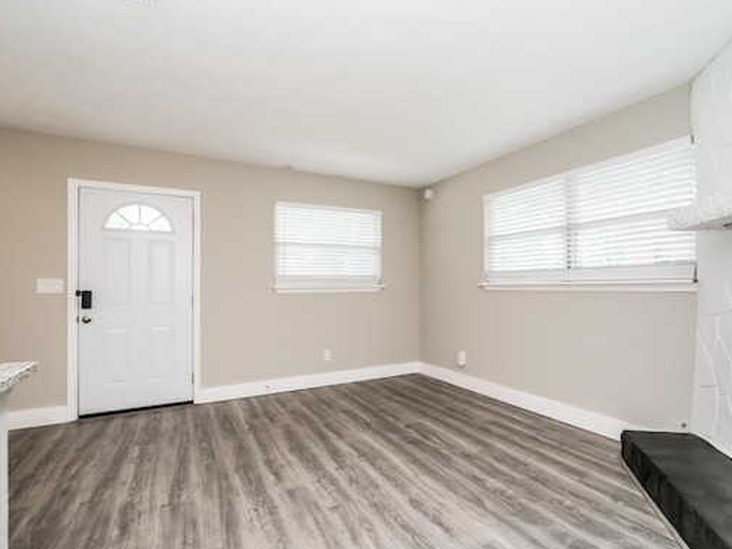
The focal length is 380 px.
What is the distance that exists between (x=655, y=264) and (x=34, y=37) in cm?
406

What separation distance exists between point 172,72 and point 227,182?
5.69 feet

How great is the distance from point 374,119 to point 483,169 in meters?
1.63

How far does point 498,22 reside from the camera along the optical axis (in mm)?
1976

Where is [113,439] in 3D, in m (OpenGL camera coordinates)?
(-1.97, -1.30, -3.05)

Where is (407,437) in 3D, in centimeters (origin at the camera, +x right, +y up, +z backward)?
(34, -129, -298)

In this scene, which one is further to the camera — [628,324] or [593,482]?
[628,324]

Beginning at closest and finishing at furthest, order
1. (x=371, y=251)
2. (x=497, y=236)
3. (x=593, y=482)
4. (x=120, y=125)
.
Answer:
(x=593, y=482)
(x=120, y=125)
(x=497, y=236)
(x=371, y=251)

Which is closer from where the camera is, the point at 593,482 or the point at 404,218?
the point at 593,482

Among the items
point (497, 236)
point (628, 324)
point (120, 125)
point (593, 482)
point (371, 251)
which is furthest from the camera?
point (371, 251)

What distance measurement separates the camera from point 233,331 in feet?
13.7

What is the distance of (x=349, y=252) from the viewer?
483 cm

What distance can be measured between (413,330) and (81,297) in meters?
3.65

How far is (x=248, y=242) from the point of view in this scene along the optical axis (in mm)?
4261

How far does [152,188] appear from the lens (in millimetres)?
3859

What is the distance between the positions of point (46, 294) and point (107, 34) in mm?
2436

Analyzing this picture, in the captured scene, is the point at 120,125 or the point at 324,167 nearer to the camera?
the point at 120,125

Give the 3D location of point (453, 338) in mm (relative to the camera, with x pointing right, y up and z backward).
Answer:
(1075, -788, -4582)

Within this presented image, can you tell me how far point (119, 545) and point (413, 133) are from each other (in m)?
3.35

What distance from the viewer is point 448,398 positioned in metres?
3.96

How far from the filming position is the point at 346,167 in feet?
14.4

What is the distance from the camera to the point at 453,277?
4.61m

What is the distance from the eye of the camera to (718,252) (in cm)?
220
